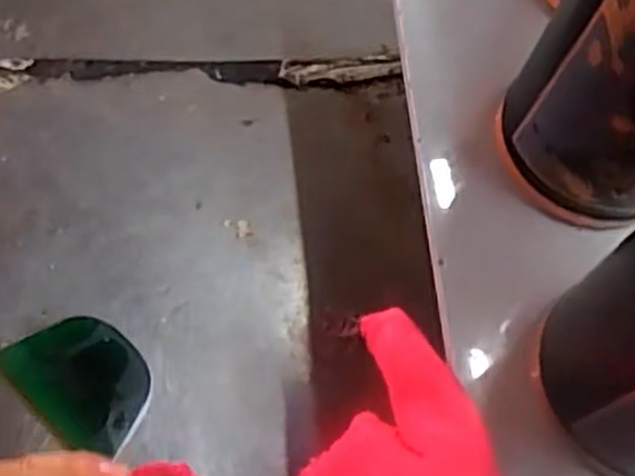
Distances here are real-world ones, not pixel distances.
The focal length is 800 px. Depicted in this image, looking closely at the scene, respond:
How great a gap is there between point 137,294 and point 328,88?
18.0cm

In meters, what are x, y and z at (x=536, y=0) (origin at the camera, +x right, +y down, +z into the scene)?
(0.103, -0.113, 0.394)

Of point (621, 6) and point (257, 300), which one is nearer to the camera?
point (621, 6)

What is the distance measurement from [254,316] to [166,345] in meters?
0.049

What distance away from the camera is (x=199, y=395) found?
1.329 ft

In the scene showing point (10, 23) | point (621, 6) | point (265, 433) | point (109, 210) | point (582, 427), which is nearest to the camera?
point (621, 6)

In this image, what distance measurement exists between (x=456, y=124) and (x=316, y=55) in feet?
0.581

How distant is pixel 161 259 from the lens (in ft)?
1.413

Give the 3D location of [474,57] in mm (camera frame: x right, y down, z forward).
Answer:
(71, -82, 375)

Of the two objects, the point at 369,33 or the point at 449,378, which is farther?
the point at 369,33

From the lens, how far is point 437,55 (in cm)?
37.6

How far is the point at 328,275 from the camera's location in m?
0.444

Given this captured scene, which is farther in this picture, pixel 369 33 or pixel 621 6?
pixel 369 33

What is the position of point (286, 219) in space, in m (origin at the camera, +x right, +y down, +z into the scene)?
(-0.018, -0.010, 0.455)

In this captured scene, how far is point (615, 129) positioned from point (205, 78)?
276 millimetres

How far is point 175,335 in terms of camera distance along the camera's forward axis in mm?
417

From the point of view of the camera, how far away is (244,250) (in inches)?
17.45

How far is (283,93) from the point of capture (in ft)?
1.631

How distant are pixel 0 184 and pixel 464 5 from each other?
26.3 centimetres

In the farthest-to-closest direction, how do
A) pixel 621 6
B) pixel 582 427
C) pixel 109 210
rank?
pixel 109 210
pixel 582 427
pixel 621 6

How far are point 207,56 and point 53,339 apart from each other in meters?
0.204

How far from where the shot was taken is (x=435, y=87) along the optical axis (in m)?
0.368

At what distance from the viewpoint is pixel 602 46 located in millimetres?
269
